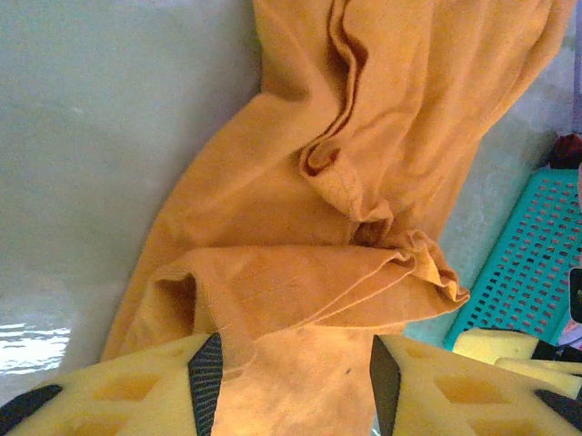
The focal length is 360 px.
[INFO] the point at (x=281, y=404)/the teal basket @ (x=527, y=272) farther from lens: The teal basket @ (x=527, y=272).
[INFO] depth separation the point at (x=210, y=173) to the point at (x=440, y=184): 8.6 centimeters.
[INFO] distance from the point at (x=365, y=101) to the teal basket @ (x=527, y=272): 42.1 centimeters.
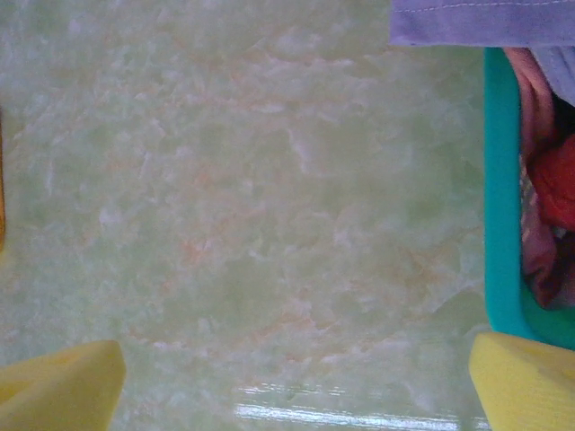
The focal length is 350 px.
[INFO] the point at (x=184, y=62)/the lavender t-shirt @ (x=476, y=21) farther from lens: The point at (x=184, y=62).
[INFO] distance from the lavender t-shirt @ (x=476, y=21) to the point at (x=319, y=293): 21.9 centimeters.
